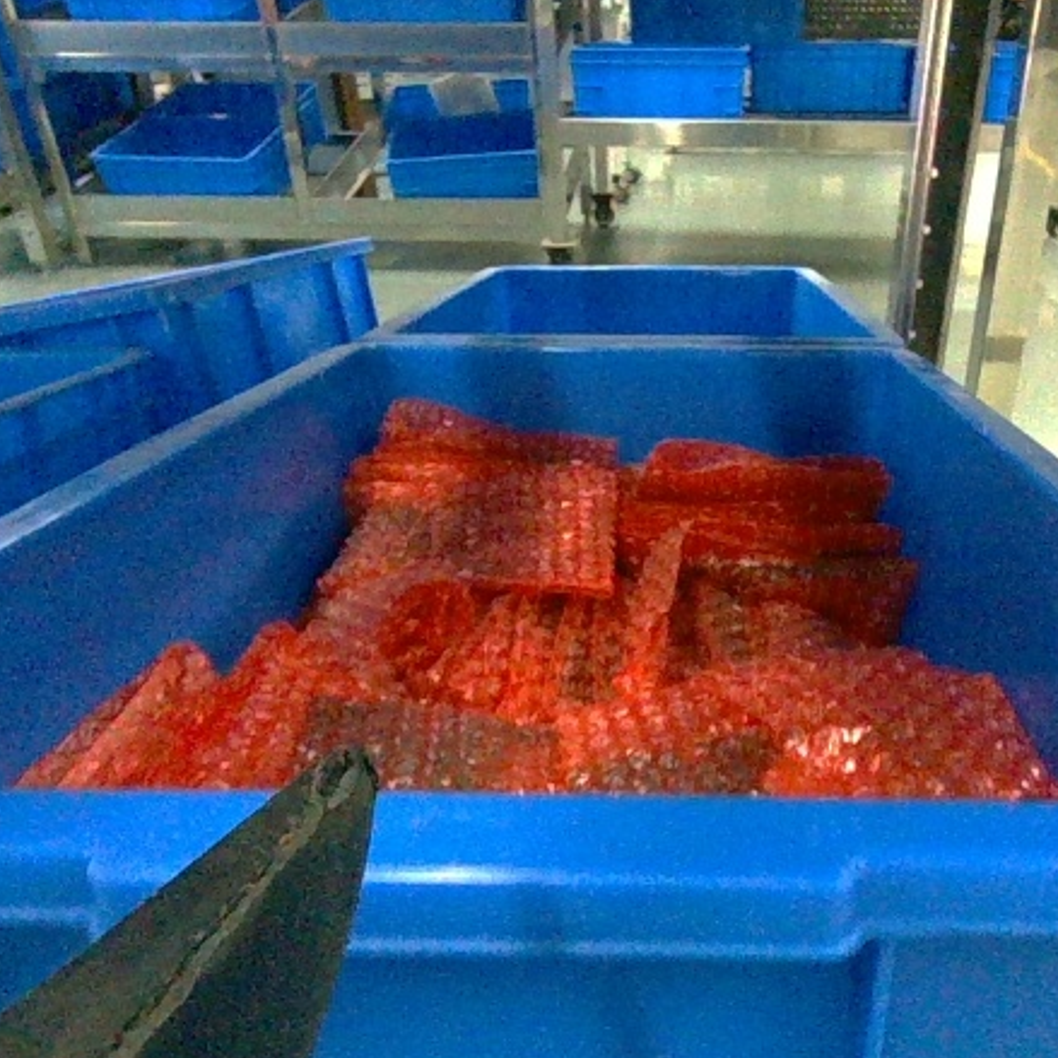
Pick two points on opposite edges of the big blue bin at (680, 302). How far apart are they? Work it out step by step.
True span: about 35.3 cm
Edge pixels: (445, 298), (857, 306)
Apparent span = sqrt((857 - 445)^2 + (306 - 298)^2) = 412 px
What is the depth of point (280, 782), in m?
0.271
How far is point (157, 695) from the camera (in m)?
0.323
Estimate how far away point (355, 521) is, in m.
0.536
